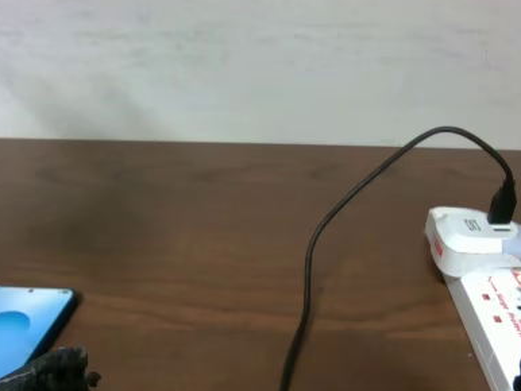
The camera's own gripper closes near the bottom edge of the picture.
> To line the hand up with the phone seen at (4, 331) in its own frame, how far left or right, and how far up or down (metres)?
0.202 m to the left, 0.122 m down.
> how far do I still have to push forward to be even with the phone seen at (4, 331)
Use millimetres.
174 mm.
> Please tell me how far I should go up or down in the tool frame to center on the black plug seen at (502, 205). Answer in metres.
0.049 m down.
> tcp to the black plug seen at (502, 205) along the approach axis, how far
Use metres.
0.230 m.
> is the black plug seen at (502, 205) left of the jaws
Nope.
